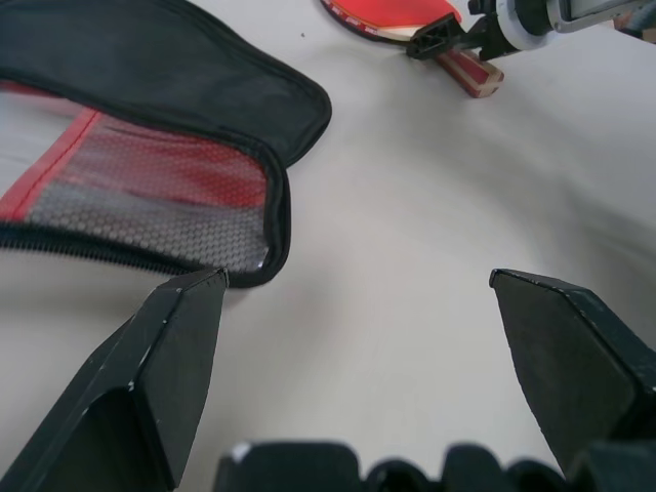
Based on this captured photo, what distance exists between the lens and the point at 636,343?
2.50 inches

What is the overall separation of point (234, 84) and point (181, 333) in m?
0.231

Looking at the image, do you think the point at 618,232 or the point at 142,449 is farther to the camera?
the point at 618,232

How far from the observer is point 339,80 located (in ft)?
1.018

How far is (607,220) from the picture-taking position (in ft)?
0.932

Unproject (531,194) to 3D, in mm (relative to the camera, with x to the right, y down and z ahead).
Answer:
(144, -38, 285)

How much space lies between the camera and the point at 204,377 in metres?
0.083

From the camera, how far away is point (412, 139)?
292mm

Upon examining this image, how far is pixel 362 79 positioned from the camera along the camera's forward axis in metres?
0.318

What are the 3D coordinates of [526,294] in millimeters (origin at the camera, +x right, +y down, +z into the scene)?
(43, 10, 88)

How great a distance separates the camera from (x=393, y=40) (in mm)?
349

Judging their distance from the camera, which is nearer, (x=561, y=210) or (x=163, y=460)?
(x=163, y=460)

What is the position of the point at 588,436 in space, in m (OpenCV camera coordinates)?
(0.043, 0.031, 0.066)

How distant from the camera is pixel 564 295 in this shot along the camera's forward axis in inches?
2.92

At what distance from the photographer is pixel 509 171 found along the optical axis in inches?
11.62

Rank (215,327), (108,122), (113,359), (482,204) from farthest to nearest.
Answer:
1. (482,204)
2. (108,122)
3. (215,327)
4. (113,359)

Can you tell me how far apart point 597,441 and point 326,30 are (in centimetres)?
36.1

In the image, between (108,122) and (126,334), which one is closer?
(126,334)

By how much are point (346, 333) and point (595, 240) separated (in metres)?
0.199

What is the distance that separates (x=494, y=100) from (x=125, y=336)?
1.187 feet

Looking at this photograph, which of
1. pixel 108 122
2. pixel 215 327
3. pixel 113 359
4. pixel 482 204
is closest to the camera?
pixel 113 359

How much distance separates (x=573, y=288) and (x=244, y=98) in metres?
0.230
